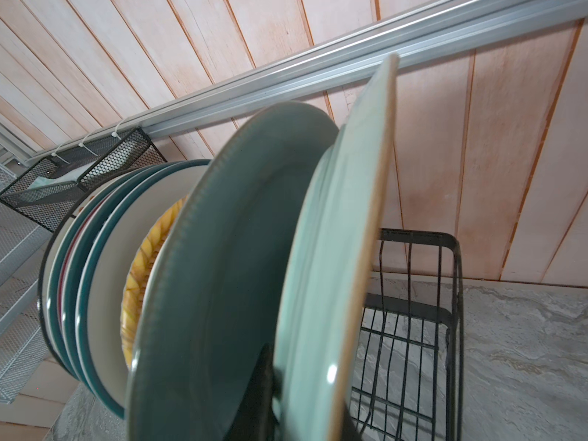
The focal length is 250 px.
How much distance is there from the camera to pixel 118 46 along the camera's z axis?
0.322 meters

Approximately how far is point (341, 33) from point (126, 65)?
0.300 m

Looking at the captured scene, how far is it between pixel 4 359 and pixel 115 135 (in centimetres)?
49.5

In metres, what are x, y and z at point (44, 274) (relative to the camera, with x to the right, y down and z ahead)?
(-0.174, 0.035, 0.169)

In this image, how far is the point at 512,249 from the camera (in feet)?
1.201

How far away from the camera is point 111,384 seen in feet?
0.477

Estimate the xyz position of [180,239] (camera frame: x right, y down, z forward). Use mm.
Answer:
(-32, 5, 70)

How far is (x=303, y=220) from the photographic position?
3.20 inches

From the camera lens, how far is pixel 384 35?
0.637 feet

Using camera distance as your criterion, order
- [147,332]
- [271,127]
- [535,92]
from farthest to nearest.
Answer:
[535,92]
[271,127]
[147,332]

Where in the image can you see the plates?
(222, 286)

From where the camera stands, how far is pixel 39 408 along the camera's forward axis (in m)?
0.603

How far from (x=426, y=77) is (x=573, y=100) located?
12.5 centimetres

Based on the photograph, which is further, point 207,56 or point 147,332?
point 207,56

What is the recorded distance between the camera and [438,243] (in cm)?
22.2

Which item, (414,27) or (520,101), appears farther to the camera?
(520,101)

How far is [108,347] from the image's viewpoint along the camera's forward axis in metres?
0.146

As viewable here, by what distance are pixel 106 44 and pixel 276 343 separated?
434 mm
